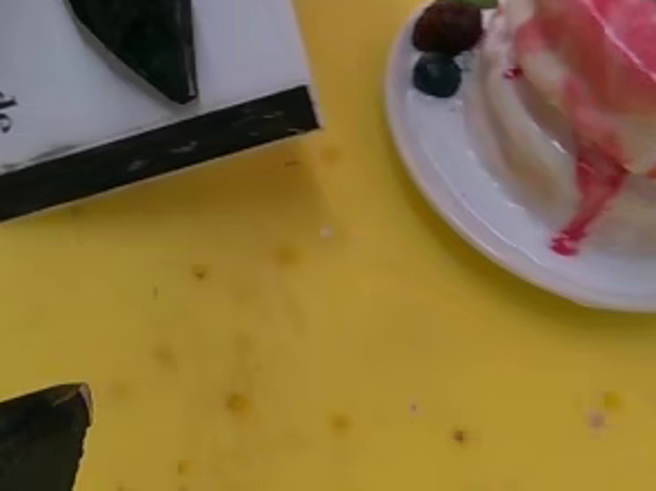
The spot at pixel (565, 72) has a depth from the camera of eight inches.
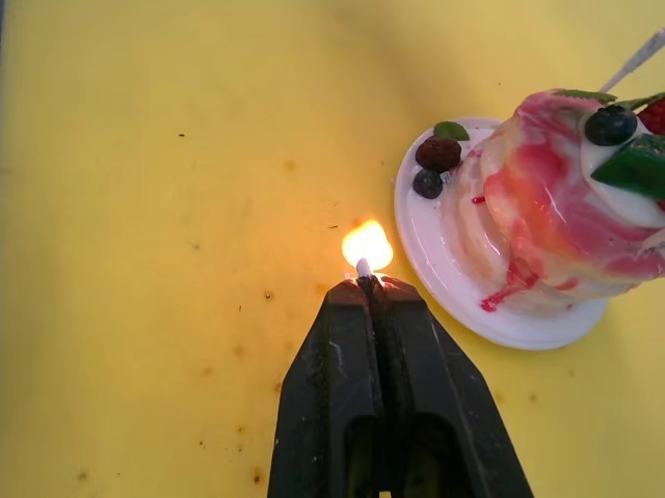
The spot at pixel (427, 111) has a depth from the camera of nine inches.
